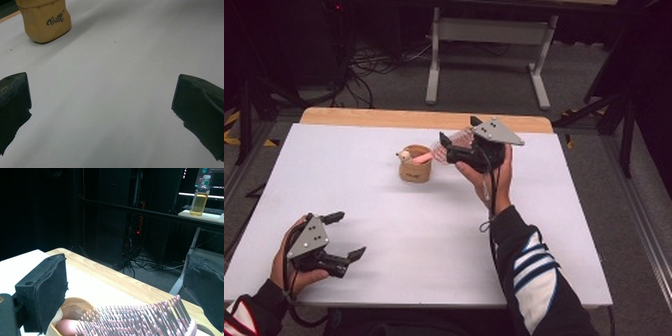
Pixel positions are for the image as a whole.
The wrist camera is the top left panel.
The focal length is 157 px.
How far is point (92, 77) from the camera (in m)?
0.194
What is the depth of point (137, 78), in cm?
18.2
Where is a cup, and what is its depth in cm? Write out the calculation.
Position in the image: (43, 19)
Opposite edges: (23, 23), (66, 11)
Apparent size = √((66 - 23)² + (23 - 11)²) = 45 px
Physical size ≈ 7.5 cm
Depth = focal length · physical size / apparent size = 157 · 7.5 / 45 = 26.2 cm
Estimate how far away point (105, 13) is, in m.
0.325
